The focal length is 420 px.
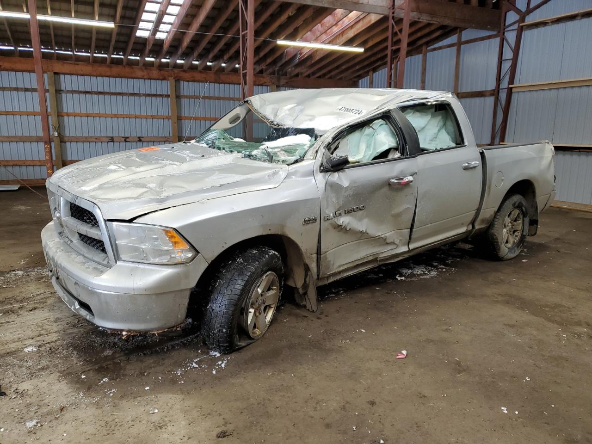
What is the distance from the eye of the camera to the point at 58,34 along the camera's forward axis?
1130 cm

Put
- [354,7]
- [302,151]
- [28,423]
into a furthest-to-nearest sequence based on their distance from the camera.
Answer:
[354,7], [302,151], [28,423]

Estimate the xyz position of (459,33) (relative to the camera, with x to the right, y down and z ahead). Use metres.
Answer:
(4.90, -5.66, 12.44)

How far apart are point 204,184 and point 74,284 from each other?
98 centimetres

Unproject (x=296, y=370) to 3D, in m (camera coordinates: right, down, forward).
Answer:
(0.00, 0.95, 2.66)

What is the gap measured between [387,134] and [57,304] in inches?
125

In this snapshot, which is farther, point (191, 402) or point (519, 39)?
point (519, 39)

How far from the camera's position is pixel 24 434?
207cm

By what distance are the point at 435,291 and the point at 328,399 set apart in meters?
2.06

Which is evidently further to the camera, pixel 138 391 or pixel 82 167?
pixel 82 167

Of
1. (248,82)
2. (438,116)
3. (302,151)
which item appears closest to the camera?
(302,151)

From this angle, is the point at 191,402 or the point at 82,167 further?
the point at 82,167

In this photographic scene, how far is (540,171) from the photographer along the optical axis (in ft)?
16.1

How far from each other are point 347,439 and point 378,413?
0.90 ft

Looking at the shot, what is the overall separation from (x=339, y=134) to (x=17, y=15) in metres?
8.64

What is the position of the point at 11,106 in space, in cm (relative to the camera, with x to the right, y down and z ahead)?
(-831, -339, 1215)

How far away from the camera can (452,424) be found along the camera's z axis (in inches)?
86.4

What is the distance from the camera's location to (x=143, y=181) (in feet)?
8.71

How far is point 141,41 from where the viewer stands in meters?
12.1

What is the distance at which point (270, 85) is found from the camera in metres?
15.2

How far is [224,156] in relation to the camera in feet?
10.9

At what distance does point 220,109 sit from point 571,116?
10.5m

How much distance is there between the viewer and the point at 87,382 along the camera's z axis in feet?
8.16
